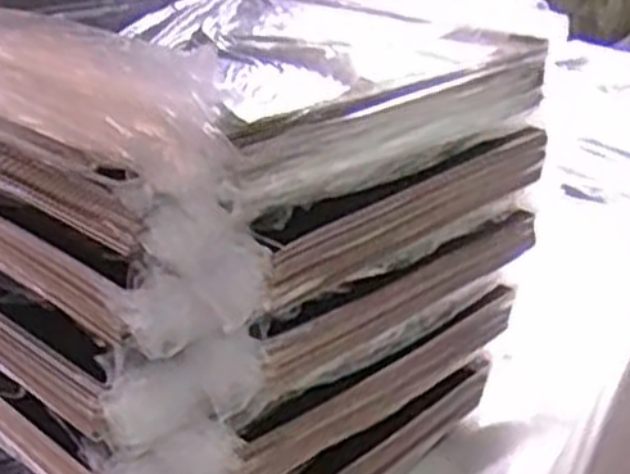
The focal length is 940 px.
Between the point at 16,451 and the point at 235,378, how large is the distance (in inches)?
9.90

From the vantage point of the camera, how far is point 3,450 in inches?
31.27

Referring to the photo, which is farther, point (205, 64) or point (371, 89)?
point (371, 89)

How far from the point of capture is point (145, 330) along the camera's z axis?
2.019 feet

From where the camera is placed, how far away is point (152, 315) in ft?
2.013

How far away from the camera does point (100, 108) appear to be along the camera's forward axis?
583 mm

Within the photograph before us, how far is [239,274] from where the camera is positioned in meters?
0.603

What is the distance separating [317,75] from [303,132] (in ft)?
0.316

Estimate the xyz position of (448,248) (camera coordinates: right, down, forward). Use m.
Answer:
(0.109, 0.010, 0.813)

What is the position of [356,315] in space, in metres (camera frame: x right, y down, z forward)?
(0.030, 0.059, 0.726)

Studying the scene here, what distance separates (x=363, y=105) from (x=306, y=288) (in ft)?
0.420

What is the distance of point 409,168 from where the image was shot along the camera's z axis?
28.00 inches

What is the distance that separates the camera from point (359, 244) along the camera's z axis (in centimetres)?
68.8

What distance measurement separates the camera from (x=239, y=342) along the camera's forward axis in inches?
25.56

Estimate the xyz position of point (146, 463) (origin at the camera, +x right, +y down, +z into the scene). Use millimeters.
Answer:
(-121, 163, 671)

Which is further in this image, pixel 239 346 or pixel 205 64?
pixel 239 346

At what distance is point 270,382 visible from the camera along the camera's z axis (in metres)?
0.661

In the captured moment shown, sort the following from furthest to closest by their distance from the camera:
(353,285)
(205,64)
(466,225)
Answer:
(466,225)
(353,285)
(205,64)

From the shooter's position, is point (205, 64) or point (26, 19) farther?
point (26, 19)

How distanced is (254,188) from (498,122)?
289 mm

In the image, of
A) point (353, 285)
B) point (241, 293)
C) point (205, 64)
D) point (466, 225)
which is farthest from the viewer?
point (466, 225)

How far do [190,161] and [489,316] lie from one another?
0.436 metres

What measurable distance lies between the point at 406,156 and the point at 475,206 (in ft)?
0.464
